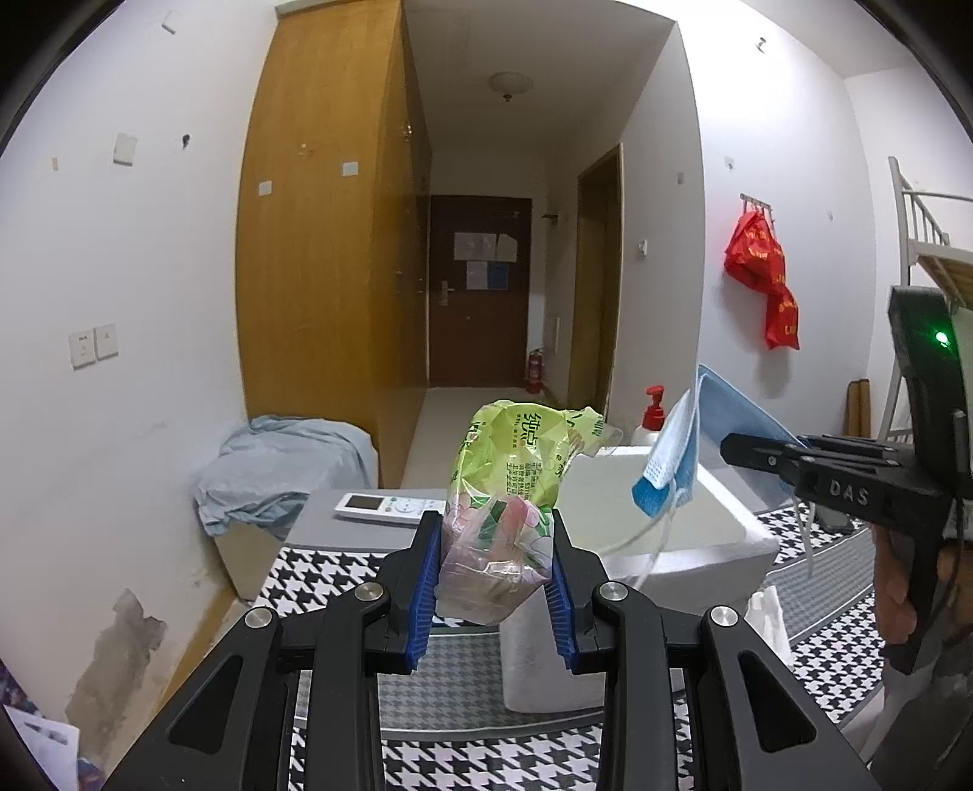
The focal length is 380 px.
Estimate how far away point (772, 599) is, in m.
0.28
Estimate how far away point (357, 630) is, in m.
0.06
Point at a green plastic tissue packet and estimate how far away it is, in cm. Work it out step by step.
Position in the image: (515, 454)
Opposite edges: (449, 487), (553, 526)
Span in the image = sqrt((553 - 449)^2 + (526 - 487)^2) = 111 px
Physical span: about 3.2 cm
Depth = focal length * physical span / span in the image = 380 * 3.2 / 111 = 11.0 cm
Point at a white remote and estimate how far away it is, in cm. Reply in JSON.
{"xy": [403, 512], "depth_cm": 48.5}
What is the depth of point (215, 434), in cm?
111.0
